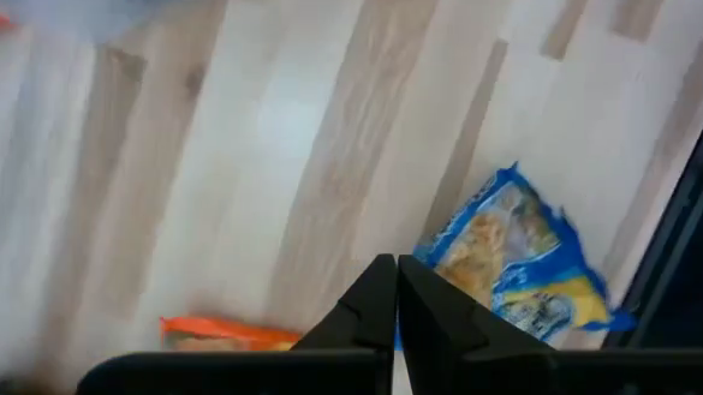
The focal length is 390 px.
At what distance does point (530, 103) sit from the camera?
0.858 feet

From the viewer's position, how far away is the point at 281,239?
0.27 metres

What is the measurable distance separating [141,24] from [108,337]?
0.734 feet

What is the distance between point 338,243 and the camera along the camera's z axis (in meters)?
0.27

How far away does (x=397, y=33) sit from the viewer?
10.28 inches

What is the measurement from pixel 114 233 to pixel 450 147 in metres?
0.24

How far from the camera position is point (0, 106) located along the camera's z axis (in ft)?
0.89

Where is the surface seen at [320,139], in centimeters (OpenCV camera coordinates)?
(-2.1, -4.0, 26.9)

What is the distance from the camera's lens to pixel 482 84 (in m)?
0.26

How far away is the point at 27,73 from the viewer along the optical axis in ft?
0.89

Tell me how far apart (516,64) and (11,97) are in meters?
0.35

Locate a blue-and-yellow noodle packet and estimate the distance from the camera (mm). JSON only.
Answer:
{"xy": [518, 271], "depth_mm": 232}

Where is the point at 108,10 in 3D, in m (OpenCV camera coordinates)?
(-0.164, -0.127, 0.266)

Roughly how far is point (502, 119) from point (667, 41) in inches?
4.66

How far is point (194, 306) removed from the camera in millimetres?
280

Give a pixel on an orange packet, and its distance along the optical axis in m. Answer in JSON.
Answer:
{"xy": [230, 334], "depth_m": 0.263}
